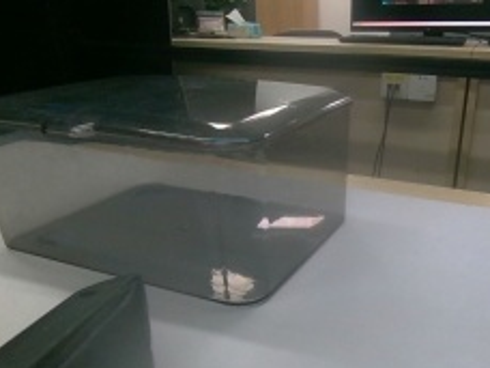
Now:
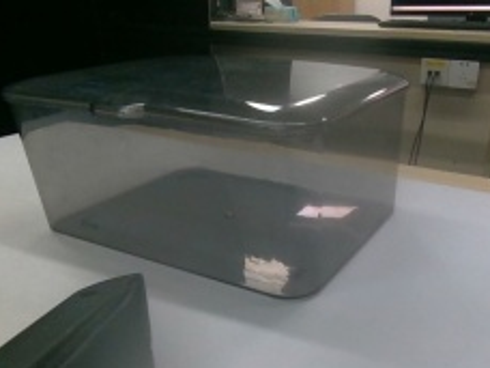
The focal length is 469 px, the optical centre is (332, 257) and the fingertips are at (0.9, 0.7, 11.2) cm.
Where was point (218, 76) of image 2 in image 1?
[169, 95]
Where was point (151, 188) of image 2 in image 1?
[106, 203]
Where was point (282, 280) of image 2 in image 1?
[232, 288]
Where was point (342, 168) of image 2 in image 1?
[290, 181]
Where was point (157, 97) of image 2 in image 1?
[107, 117]
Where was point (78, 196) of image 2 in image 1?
[34, 214]
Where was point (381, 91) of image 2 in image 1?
[326, 107]
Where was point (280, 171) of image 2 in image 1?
[231, 184]
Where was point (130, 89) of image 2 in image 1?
[81, 109]
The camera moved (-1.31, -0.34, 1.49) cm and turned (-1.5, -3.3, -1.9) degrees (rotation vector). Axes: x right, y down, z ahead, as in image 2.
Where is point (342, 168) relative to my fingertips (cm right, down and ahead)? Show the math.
Same point in image 1: (290, 181)
Lens distortion: small
Without the rotation = (290, 181) rotated by (1.5, 3.3, 1.9) degrees = (320, 168)
Parallax in x = 320 − 342 = -22 px
Pixels from centre = 320 − 332 = -12 px
Depth = (focal length × move right − pixels from centre × move ahead) ÷ parallax = (469 × (-1.31) − (-12) × 1.49) ÷ (-22) = (-614.39 − (-17.88)) ÷ (-22) = -596.51 ÷ (-22) = 27.1 cm
Right of the camera = (x − centre x) × depth ÷ focal length = (342 − 332) × 27.1 ÷ 469 = 0.6 cm
Down from the camera = (y − centre y) × depth ÷ focal length = (168 − 257) × 27.1 ÷ 469 = -5.1 cm
Offset = (right, down, depth) − fingertips = (0.6, -5.1, 27.1) − (0.9, 0.7, 11.2) = (-0.3, -5.8, 15.9) cm
Between the fingers? no
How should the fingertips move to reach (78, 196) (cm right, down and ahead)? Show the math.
Same point in image 1: (34, 214)
Lens distortion: small
Without the rotation = (34, 214) rotated by (1.5, 3.3, 1.9) degrees = (72, 194)
Parallax in x = 72 − 78 = -6 px, too small to triangulate
Estimated depth ≈ 30.8 cm
Right of the camera = (x − centre x) × depth ÷ focal length = (78 − 332) × 30.8 ÷ 469 = -16.7 cm
Down from the camera = (y − centre y) × depth ÷ focal length = (196 − 257) × 30.8 ÷ 469 = -4.0 cm
Offset = (right, down, depth) − fingertips = (-16.7, -4.0, 30.8) − (0.9, 0.7, 11.2) = (-17.6, -4.7, 19.6) cm
Between the fingers? no
